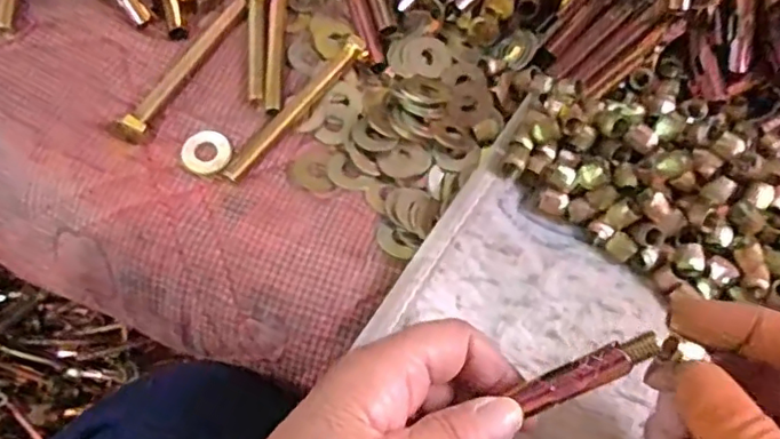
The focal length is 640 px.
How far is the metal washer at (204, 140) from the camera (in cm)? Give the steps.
Opposite edges: (180, 152), (233, 152)
Actual size ≈ 2.7 cm
Size in pixels = 233 - 180 = 53 px
Depth = focal length · actual size / size in pixels = 640 · 2.7 / 53 = 32.6 cm
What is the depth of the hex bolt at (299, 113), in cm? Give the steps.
Opposite edges: (364, 41), (228, 179)
Actual size ≈ 10.1 cm
Size in pixels = √((364 - 228)² + (179 - 41)²) = 194 px
Depth = focal length · actual size / size in pixels = 640 · 10.1 / 194 = 33.3 cm
